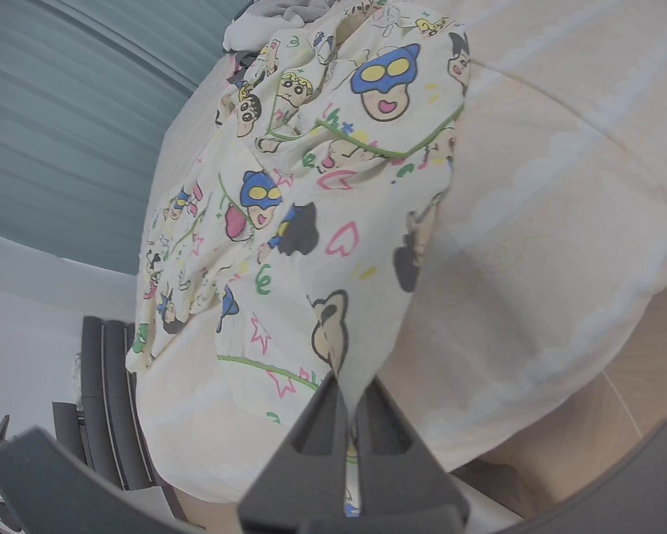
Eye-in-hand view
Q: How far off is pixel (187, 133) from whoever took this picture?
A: about 545 millimetres
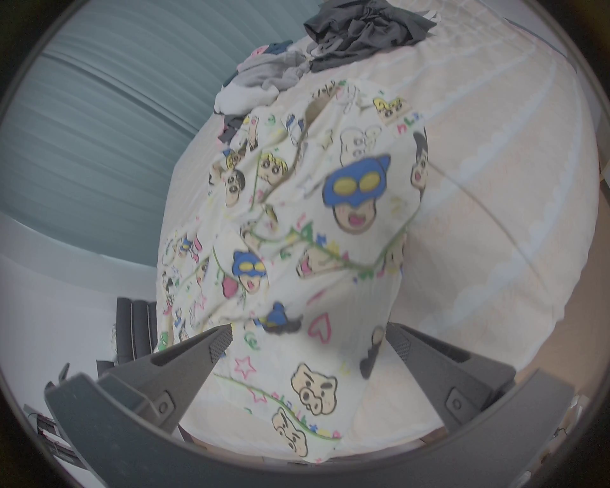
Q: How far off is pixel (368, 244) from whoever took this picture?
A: about 109 millimetres
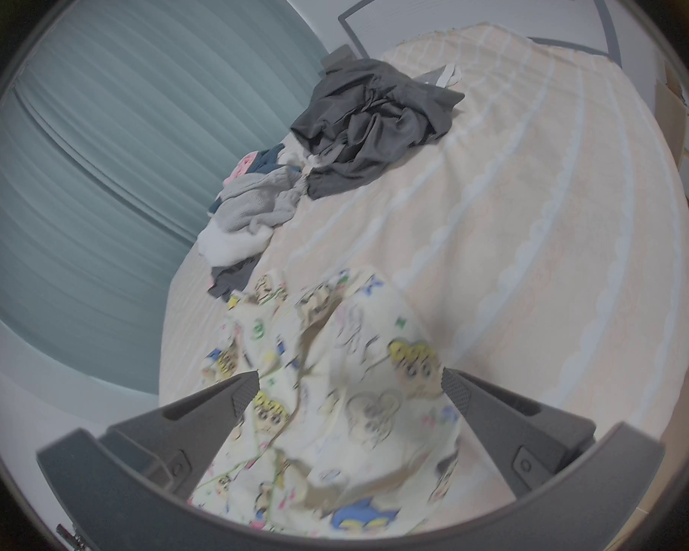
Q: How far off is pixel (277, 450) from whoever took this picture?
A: about 138 millimetres
